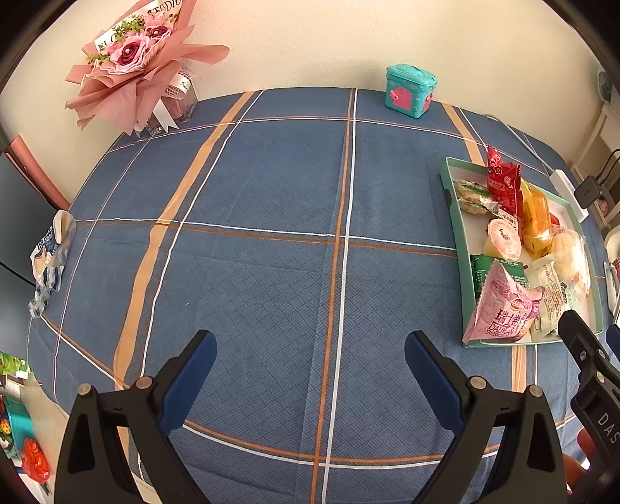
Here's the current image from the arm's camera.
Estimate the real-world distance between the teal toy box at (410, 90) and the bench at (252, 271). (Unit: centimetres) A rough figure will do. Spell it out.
Thirty-eight centimetres.
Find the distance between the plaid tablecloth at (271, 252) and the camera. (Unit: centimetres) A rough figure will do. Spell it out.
Twenty-four centimetres.
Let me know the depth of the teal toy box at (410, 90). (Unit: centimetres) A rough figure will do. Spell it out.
Twenty-nine centimetres.
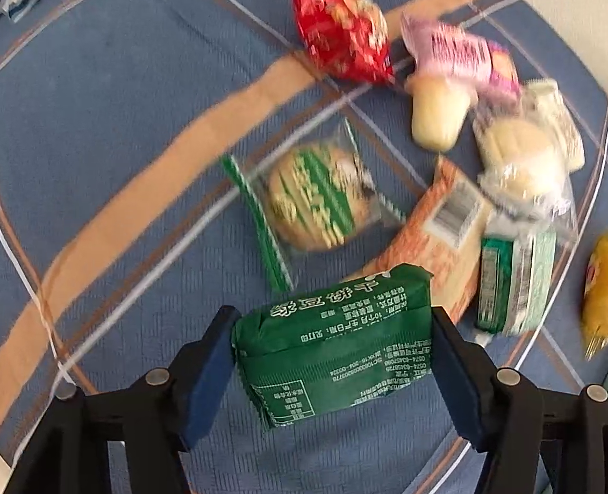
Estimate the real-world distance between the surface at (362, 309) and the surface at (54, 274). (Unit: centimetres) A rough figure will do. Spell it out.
Sixteen centimetres.
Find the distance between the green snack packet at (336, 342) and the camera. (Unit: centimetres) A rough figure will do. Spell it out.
Ten centimetres.
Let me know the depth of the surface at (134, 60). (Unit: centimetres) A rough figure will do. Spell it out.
Seventeen centimetres.
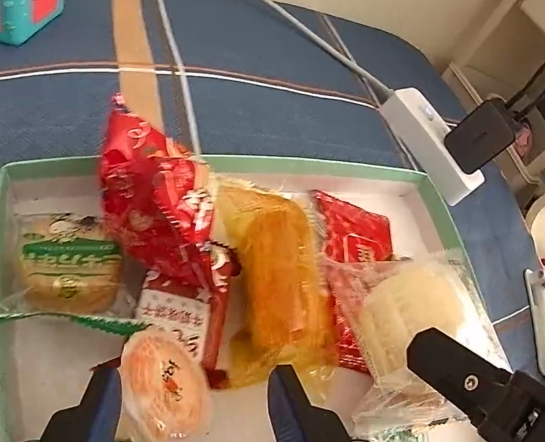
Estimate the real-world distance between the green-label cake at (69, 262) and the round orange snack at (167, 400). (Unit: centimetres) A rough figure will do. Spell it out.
Seven centimetres.
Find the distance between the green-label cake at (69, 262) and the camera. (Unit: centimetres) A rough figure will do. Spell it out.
Sixteen centimetres.
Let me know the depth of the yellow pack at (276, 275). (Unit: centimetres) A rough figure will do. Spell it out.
Eighteen centimetres.
